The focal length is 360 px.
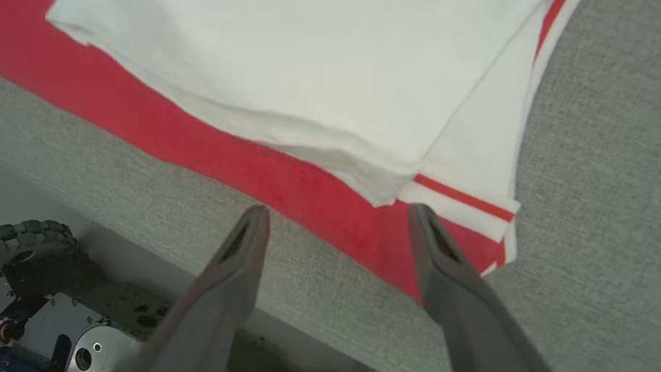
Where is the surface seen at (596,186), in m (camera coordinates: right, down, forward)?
(0.098, 0.000, 0.132)

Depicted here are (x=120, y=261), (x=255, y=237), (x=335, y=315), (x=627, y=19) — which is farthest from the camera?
(x=120, y=261)

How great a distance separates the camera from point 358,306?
162 mm

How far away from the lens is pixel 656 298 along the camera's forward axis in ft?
0.434

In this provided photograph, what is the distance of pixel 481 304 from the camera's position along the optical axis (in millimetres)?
75

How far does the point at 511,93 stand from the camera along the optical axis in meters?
0.125

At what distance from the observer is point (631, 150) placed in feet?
0.422

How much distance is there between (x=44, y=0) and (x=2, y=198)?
0.427ft

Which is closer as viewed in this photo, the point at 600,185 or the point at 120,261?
the point at 600,185

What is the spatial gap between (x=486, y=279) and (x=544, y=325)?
29 mm

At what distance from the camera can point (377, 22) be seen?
12.8cm

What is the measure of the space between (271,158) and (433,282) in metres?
0.083

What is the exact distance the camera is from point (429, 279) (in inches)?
3.44

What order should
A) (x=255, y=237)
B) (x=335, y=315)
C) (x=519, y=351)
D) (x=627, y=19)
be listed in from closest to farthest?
(x=519, y=351) → (x=255, y=237) → (x=627, y=19) → (x=335, y=315)

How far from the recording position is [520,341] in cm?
6.7

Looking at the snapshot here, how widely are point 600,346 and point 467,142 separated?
0.321 feet

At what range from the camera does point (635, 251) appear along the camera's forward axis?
13.2 cm

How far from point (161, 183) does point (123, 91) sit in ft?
0.150

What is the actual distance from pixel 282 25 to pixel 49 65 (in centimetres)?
11.9

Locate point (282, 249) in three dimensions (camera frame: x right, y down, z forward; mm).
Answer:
(-22, 29, 165)

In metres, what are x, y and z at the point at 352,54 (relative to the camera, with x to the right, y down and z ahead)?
(0.008, -0.047, 0.130)

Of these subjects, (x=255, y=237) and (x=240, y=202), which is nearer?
(x=255, y=237)

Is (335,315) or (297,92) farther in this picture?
(335,315)
